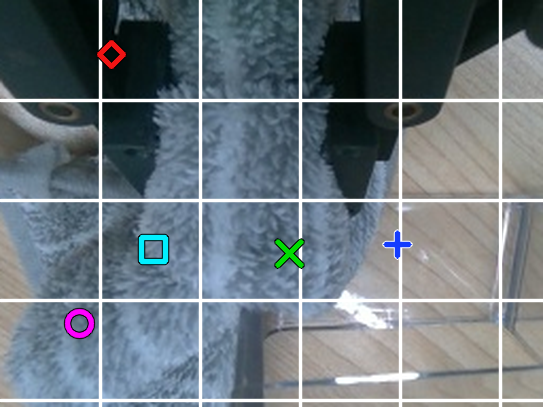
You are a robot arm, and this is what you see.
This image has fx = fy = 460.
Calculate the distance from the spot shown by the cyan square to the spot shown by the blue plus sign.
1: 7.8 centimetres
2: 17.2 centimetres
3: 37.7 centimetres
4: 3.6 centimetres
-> 1
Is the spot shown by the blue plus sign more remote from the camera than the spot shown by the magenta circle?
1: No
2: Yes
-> 2
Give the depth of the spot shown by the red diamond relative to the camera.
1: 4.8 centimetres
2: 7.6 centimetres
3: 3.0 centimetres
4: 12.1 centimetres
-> 2
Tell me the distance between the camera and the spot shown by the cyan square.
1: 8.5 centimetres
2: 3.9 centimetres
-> 1
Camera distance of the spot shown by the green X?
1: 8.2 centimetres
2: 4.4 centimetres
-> 1
